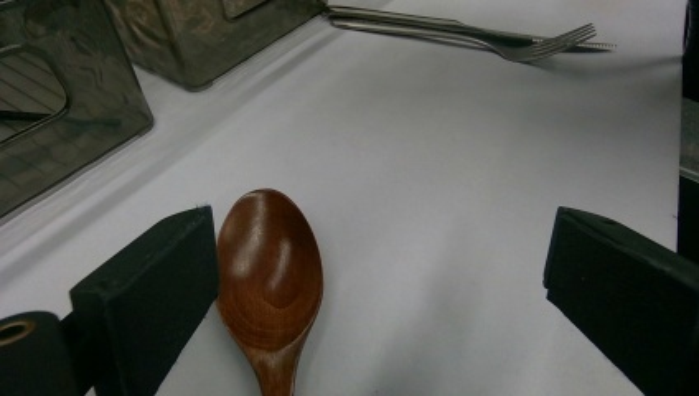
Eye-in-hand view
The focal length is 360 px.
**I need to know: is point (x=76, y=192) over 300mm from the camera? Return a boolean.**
False

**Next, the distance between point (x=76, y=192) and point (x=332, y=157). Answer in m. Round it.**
About 0.13m

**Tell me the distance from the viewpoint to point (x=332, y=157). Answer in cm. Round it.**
About 20cm

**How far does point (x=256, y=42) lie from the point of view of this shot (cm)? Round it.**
About 25cm

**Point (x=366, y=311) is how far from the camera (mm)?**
About 142mm

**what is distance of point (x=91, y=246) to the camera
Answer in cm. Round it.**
About 16cm

